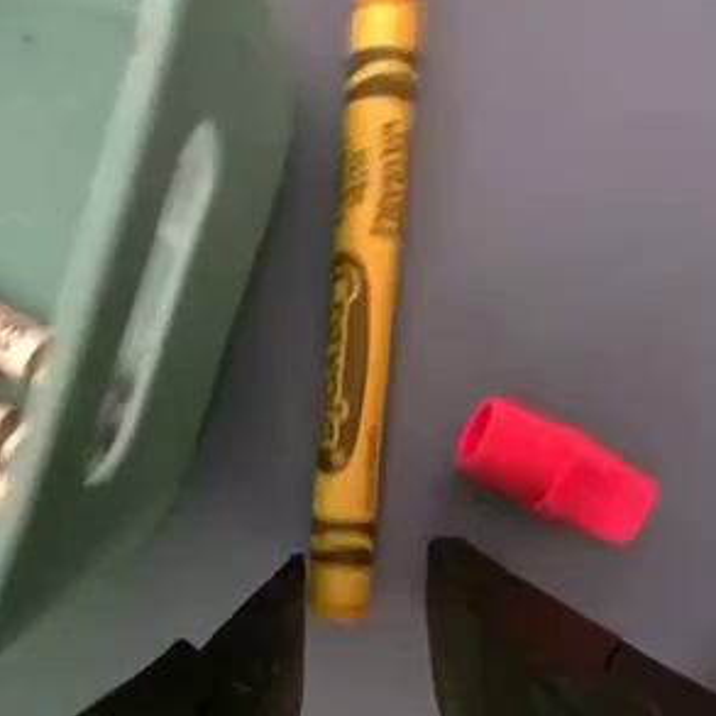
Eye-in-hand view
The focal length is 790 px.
how long is the short red crayon stub seen at column 560, row 470 actually, not in the image -> roughly 25 millimetres
Teleop here, how wide is the short red crayon stub seen at column 560, row 470 so I can set the jaws? -> roughly 11 millimetres
How far is it from the yellow crayon seen at column 355, row 284 over to the short red crayon stub seen at column 560, row 470? -> roughly 35 millimetres
